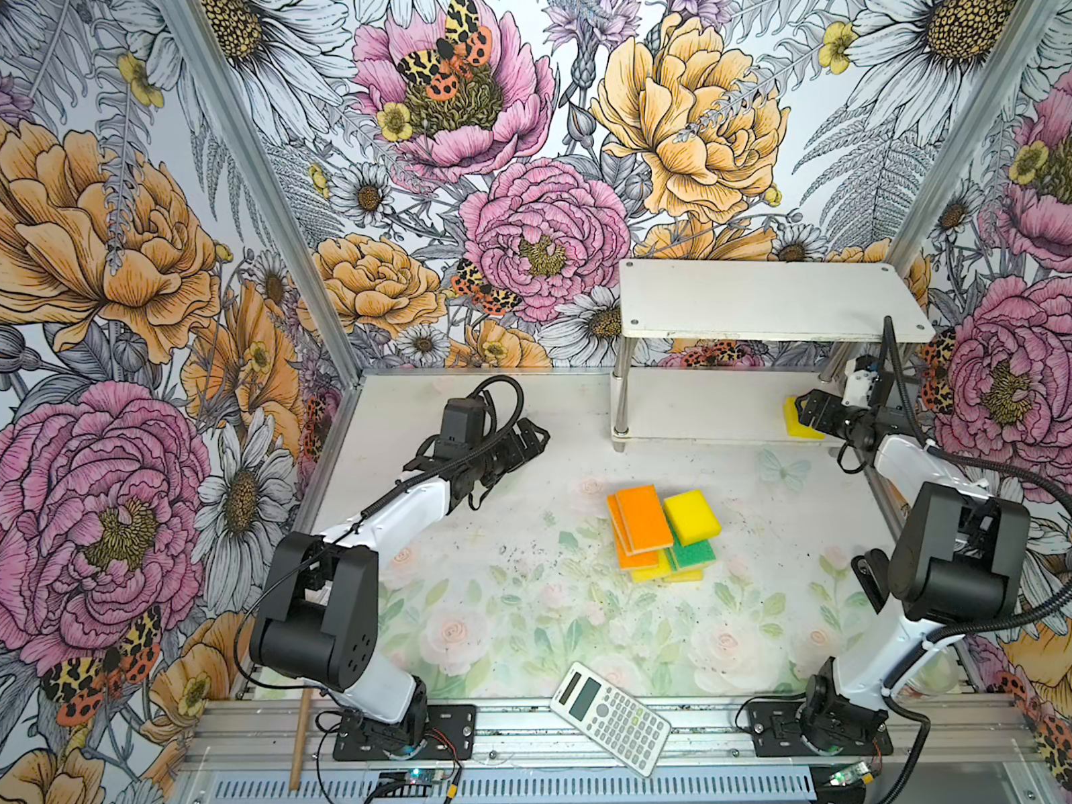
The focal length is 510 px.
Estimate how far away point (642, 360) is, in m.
1.284
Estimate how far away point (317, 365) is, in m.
1.137
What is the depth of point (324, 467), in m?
1.127
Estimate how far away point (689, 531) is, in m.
0.885
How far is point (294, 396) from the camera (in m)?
1.040
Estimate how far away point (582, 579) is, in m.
0.911
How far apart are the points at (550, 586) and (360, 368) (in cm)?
75.6
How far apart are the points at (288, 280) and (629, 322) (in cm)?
70.2
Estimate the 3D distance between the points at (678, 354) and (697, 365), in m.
0.069
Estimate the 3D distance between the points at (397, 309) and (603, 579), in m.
0.744
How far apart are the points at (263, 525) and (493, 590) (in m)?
0.437
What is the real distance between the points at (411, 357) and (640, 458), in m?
0.622
